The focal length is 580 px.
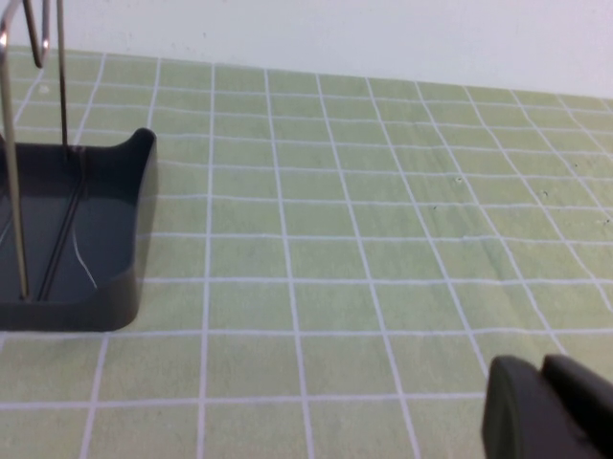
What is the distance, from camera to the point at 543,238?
55.4 centimetres

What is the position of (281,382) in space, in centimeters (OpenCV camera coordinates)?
(-1.6, 9.5, 39.1)

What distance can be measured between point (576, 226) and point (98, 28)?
56.5 centimetres

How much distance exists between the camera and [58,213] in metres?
0.49

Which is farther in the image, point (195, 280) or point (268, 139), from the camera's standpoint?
point (268, 139)

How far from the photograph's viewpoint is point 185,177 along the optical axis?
0.55m

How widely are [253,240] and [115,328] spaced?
5.44 inches

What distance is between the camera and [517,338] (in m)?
0.45

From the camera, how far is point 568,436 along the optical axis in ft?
0.28

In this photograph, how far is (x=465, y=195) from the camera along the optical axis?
590 mm

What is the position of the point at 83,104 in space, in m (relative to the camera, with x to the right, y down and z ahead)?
(-0.231, -0.144, 0.613)

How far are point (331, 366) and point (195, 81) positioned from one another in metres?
0.42

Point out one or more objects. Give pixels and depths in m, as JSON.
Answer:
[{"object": "rack", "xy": [97, 230], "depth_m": 0.482}]

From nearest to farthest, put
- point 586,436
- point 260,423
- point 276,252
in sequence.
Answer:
point 586,436 < point 260,423 < point 276,252

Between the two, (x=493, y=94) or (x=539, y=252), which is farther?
(x=493, y=94)

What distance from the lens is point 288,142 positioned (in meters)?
0.62

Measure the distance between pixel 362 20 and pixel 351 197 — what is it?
0.877 feet

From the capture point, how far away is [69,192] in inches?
20.02
